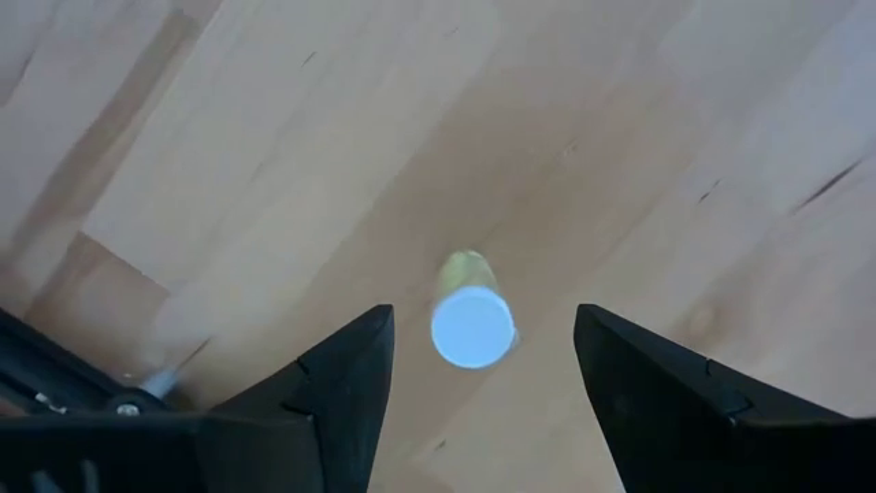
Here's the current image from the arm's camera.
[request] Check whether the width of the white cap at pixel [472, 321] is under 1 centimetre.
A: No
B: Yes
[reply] A
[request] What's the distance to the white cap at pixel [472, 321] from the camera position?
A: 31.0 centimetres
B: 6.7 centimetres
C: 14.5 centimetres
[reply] C
